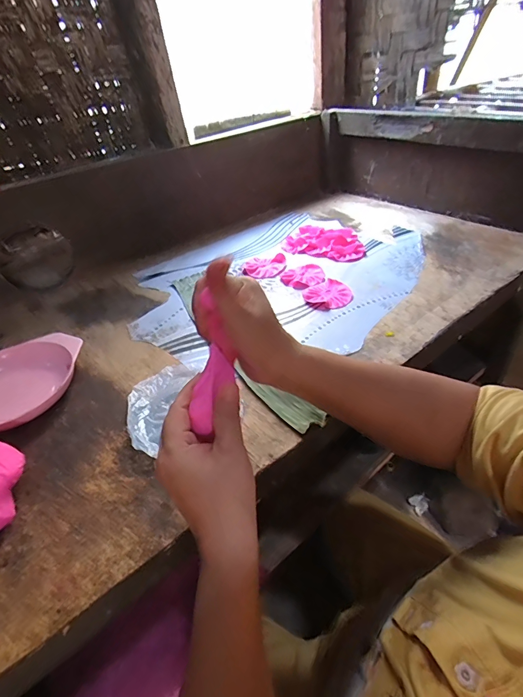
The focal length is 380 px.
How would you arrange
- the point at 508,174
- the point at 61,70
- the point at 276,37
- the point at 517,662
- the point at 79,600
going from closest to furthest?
the point at 517,662 → the point at 79,600 → the point at 508,174 → the point at 61,70 → the point at 276,37

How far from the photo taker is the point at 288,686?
452 millimetres

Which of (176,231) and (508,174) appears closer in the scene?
(508,174)

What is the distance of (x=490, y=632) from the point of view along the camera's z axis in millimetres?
238

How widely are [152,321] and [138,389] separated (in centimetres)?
15.3

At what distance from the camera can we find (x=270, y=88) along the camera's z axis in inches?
47.74

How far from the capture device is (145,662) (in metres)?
0.480

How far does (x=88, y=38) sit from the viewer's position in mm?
696

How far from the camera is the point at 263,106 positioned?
1.279 metres

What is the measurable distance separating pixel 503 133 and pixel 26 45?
831 millimetres

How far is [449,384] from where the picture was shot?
33.6 centimetres

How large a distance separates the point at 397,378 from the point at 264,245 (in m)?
0.545

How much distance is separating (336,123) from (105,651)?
1.037 m

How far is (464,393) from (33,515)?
1.340 feet

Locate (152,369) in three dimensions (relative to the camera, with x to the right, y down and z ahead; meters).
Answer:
(-0.145, 0.028, 0.500)

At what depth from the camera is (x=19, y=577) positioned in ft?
1.016

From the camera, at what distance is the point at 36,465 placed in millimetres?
393

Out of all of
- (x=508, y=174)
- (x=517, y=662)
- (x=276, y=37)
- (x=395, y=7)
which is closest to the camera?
(x=517, y=662)

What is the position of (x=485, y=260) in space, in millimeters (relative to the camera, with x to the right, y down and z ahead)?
(374, -148, 629)

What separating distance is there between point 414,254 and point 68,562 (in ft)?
2.161

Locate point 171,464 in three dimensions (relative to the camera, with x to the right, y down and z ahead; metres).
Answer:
(-0.062, 0.080, 0.259)

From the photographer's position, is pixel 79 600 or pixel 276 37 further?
pixel 276 37

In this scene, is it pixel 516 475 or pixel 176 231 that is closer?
pixel 516 475
